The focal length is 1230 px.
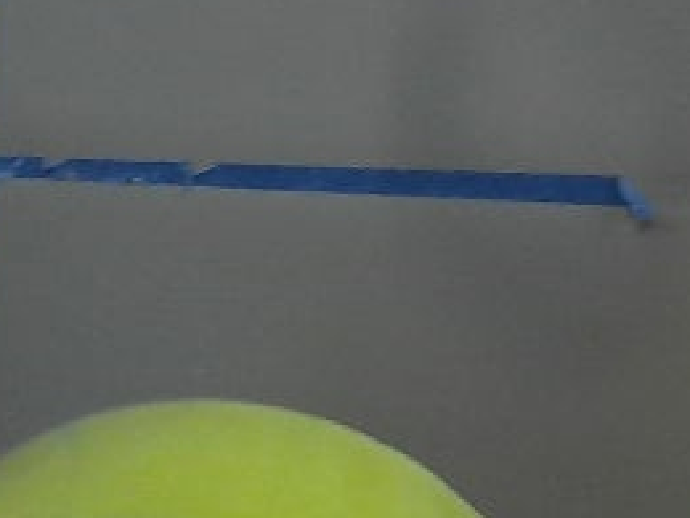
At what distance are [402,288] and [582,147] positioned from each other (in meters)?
0.083

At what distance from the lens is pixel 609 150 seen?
40.0cm

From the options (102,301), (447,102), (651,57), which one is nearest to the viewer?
(651,57)

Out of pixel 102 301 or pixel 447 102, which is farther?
pixel 102 301

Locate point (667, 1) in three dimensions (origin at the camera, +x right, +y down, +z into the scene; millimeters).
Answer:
(105, -84, 392)

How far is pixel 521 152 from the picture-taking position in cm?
41.6

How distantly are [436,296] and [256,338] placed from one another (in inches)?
3.10

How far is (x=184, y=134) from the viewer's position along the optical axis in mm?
495

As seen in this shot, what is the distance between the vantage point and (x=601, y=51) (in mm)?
403

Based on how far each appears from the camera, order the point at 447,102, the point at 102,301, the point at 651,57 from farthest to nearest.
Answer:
the point at 102,301, the point at 447,102, the point at 651,57

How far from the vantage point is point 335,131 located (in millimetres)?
457

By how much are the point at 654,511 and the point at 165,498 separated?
30.5cm

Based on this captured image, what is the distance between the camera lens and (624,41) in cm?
39.9

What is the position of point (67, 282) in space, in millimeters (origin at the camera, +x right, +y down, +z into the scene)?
(-115, 10, 524)

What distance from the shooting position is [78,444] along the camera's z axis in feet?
0.419

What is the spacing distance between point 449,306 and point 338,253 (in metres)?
0.050

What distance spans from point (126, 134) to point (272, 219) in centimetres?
8.3

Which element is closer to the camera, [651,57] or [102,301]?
[651,57]

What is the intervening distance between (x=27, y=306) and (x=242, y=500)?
44.2cm

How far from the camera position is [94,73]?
52.2 cm

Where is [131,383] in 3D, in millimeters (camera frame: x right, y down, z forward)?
(-85, 50, 502)

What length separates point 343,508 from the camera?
0.382ft
